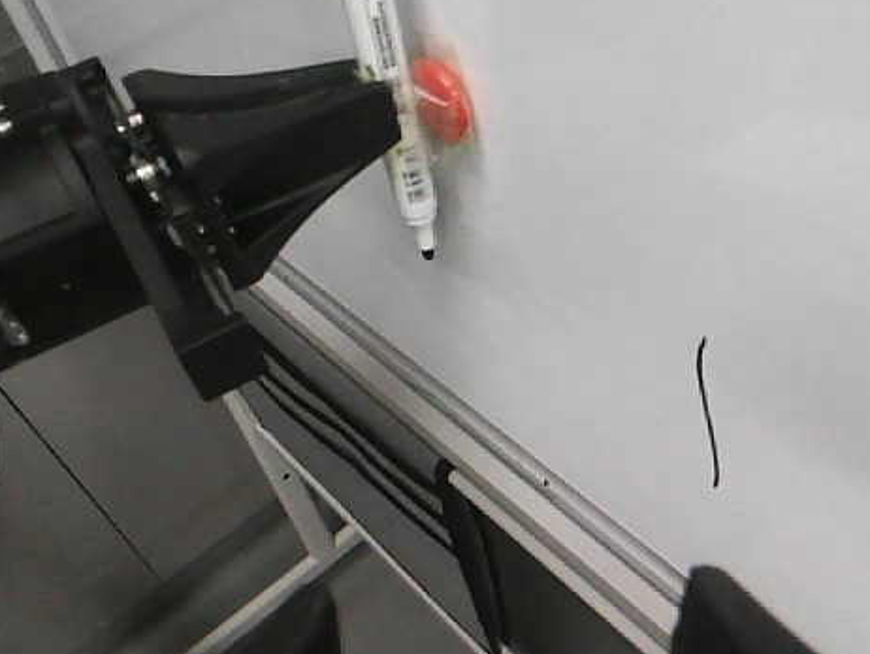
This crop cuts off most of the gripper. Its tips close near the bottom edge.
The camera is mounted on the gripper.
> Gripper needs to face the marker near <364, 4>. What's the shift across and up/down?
1.6 in left and 3.2 in up
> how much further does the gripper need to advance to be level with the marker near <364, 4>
7.7 in
